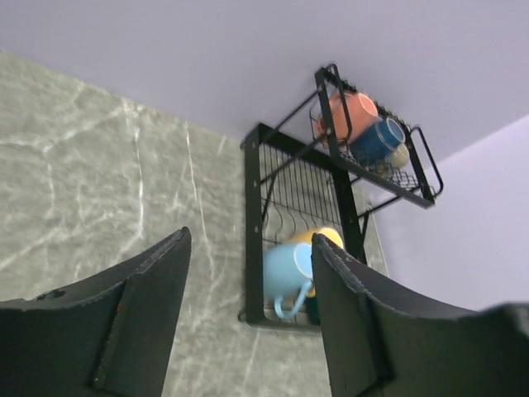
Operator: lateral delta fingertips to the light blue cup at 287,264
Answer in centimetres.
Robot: Maybe 4.0 cm right.
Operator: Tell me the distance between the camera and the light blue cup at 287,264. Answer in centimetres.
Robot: The depth is 49.9 cm.
